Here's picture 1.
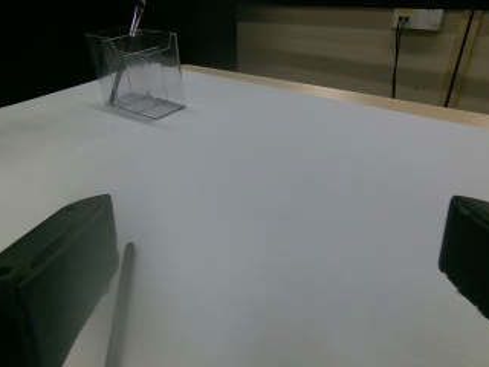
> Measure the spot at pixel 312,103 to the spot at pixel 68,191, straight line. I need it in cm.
32.7
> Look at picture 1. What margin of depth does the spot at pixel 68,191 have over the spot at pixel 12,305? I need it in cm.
25.9
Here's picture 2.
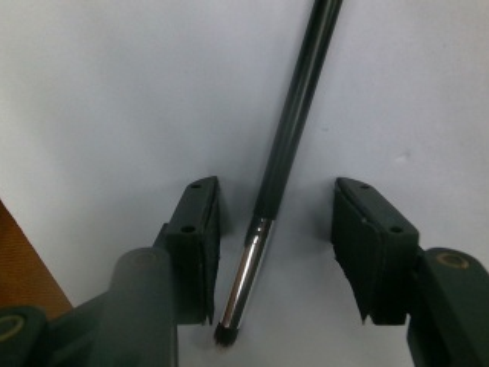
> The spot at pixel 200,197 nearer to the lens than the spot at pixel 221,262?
yes
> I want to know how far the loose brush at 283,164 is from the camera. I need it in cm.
10.0
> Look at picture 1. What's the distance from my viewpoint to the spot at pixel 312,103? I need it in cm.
46.7
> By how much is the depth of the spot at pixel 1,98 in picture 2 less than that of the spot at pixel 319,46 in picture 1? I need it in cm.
143.3
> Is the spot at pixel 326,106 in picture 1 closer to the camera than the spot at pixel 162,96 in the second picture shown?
no
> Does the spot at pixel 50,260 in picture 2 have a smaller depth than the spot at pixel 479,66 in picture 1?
yes
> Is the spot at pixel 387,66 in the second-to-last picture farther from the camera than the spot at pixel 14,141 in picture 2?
yes
